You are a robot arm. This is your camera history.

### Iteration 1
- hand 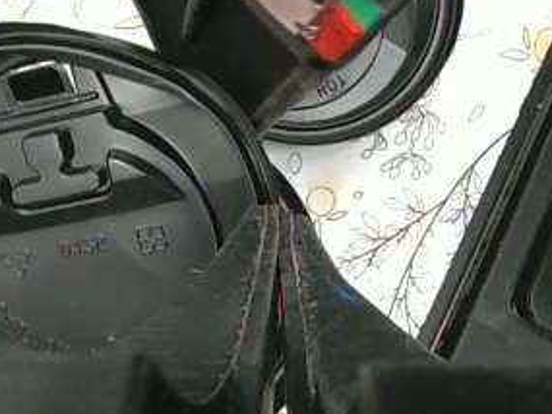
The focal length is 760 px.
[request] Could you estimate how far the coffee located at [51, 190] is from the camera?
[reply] about 15.5 centimetres
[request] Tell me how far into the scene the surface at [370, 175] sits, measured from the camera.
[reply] about 23.5 centimetres

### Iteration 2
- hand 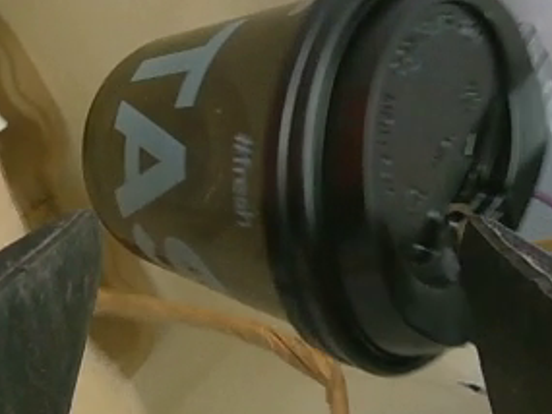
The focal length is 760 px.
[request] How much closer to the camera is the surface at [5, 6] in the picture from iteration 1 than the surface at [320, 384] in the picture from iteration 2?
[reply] 7.8 centimetres
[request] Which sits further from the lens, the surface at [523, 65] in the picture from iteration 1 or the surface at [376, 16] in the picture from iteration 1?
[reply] the surface at [523, 65] in the picture from iteration 1
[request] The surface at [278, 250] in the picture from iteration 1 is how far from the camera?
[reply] about 12.1 centimetres
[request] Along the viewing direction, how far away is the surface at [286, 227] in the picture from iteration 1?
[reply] about 13.3 centimetres
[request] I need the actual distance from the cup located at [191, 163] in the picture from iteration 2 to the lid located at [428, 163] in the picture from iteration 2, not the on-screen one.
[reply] about 5.2 centimetres
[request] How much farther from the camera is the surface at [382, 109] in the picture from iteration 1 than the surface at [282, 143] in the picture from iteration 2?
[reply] 8.4 centimetres
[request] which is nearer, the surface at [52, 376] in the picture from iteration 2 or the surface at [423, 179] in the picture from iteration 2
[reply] the surface at [52, 376] in the picture from iteration 2
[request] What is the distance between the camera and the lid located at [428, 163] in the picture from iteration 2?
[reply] about 15.5 centimetres
